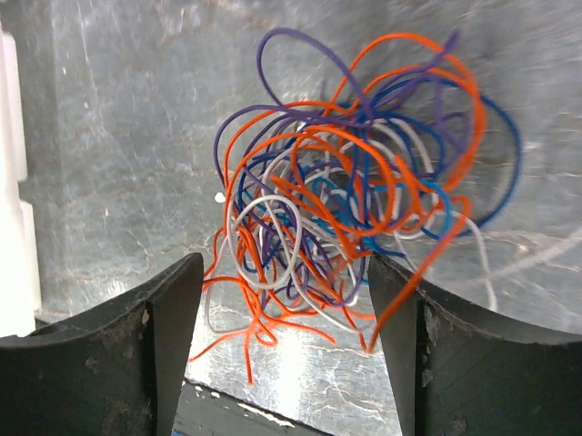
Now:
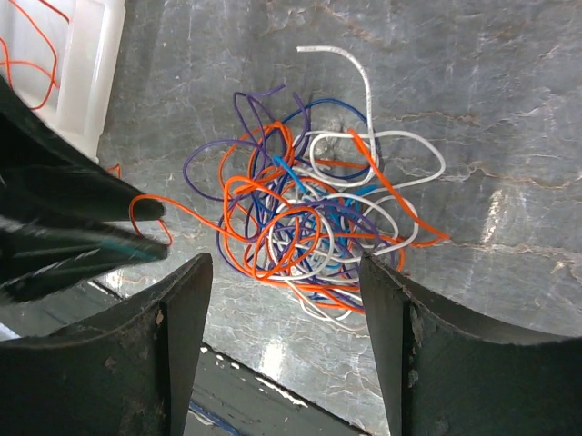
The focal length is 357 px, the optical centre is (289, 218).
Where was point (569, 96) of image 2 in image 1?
[501, 59]
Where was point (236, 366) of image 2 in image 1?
[217, 395]
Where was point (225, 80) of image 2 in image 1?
[134, 100]
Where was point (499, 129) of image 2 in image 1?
[432, 108]
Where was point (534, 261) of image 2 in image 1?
[495, 248]
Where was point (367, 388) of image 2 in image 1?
[349, 401]
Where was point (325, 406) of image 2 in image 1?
[311, 424]
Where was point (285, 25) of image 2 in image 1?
[181, 29]
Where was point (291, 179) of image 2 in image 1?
moved
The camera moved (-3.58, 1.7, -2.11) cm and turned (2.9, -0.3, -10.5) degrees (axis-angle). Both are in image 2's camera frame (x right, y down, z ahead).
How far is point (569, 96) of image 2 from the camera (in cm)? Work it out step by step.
In image 1: (501, 59)
Lens distortion: small
Without the rotation = (501, 59) rotated by (-2.9, 0.3, 10.5) degrees = (523, 120)
Disparity in x = 523 - 569 = -46 px
Pixels from centre = 523 - 289 = 234 px
Depth = (focal length × move right - pixels from centre × move ahead) / disparity = (357 × (-3.58) - 234 × (-2.11)) / (-46) = (-1278.06 - (-493.74)) / (-46) = -784.32 / (-46) = 17.1 cm
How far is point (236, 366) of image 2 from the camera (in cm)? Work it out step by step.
In image 1: (217, 395)
Lens distortion: small
Without the rotation = (217, 395) rotated by (-2.9, 0.3, 10.5) degrees = (184, 401)
Disparity in x = 184 - 236 = -52 px
Pixels from centre = 184 - 289 = -105 px
Depth = (focal length × move right - pixels from centre × move ahead) / disparity = (357 × (-3.58) - (-105) × (-2.11)) / (-52) = (-1278.06 - 221.55) / (-52) = -1499.61 / (-52) = 28.8 cm
